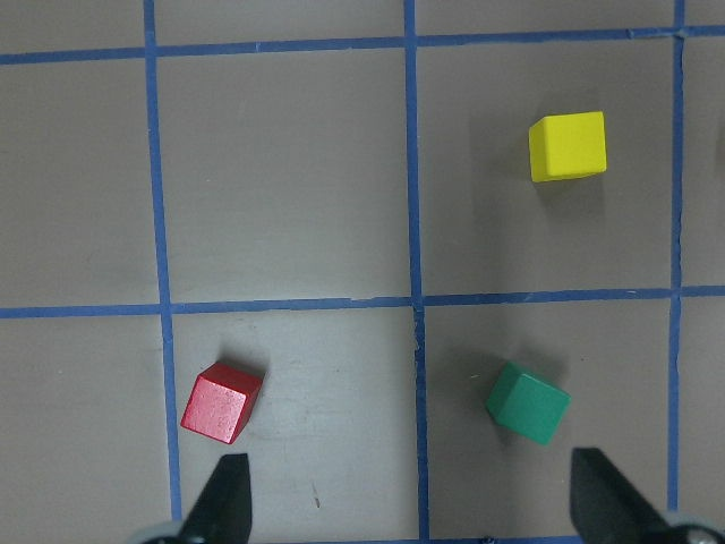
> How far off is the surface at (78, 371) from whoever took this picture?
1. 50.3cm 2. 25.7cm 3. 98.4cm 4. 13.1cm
1. 50.3cm
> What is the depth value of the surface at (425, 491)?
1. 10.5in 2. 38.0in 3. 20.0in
3. 20.0in
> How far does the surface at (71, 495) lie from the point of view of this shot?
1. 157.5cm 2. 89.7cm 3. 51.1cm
3. 51.1cm
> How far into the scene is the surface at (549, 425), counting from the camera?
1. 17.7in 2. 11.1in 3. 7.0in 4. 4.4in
1. 17.7in
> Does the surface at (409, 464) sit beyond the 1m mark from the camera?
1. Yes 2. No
2. No
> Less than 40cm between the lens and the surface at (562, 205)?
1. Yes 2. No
2. No
